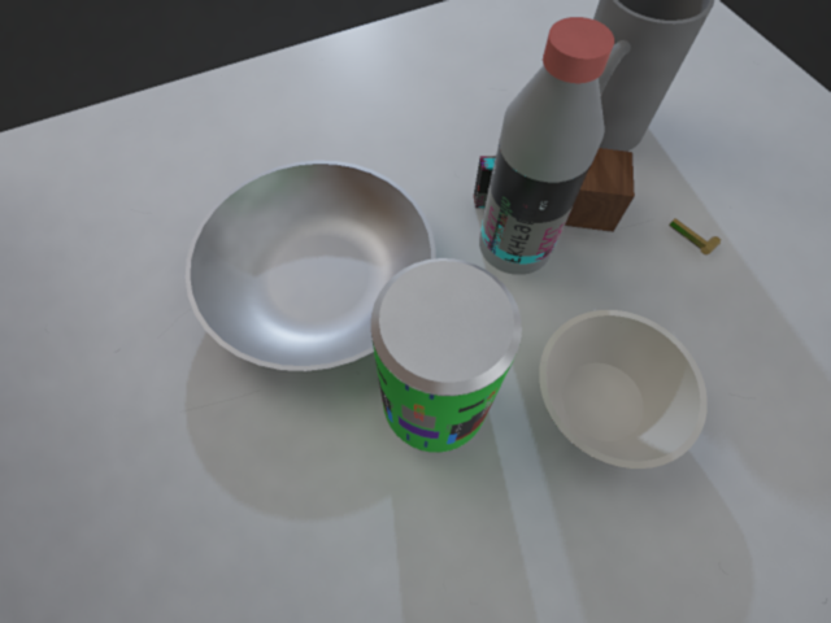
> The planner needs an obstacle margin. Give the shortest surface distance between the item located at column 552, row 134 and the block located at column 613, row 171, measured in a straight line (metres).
About 0.011m
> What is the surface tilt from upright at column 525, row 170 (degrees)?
About 0 degrees
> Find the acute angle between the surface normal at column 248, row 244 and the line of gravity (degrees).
About 32 degrees
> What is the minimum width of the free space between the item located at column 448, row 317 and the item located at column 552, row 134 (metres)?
About 0.077m
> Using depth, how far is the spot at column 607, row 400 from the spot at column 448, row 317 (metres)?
About 0.162m
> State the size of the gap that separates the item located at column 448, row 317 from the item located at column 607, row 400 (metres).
About 0.027m
